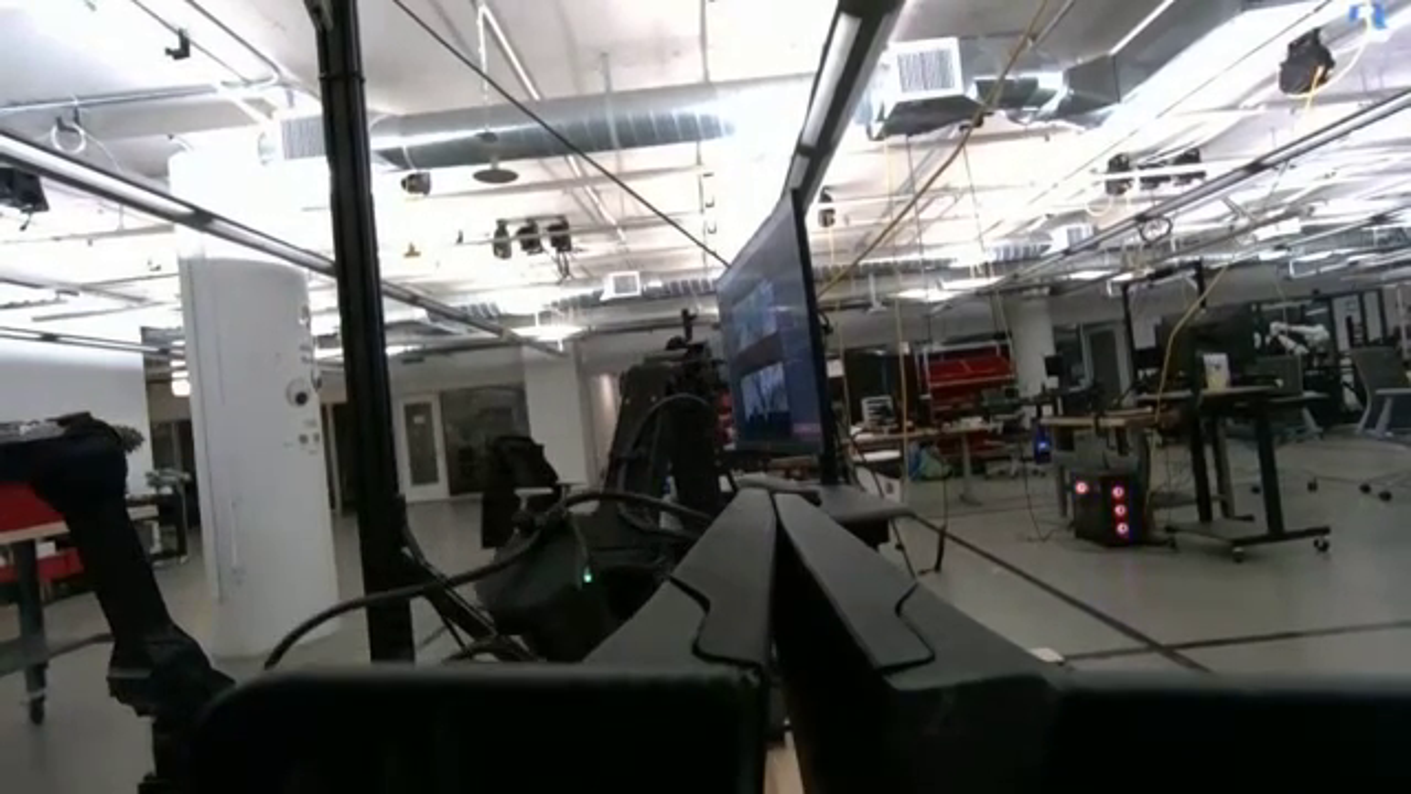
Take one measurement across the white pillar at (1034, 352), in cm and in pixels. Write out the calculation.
True size ≈ 70.9 cm
Opposite edges: (1025, 298), (1041, 389)
Apparent size = sqrt((1041 - 1025)^2 + (389 - 298)^2) = 92 px
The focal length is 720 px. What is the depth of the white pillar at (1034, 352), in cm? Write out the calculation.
Depth = focal length * true size / apparent size = 720 * 70.9 / 92 = 554.9 cm
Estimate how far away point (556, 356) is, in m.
5.268
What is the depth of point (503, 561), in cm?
42.8
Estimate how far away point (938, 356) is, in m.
5.380
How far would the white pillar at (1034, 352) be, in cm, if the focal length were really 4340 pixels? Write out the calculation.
Depth = focal length * true size / apparent size = 4340 * 70.9 / 92 = 3344.6 cm
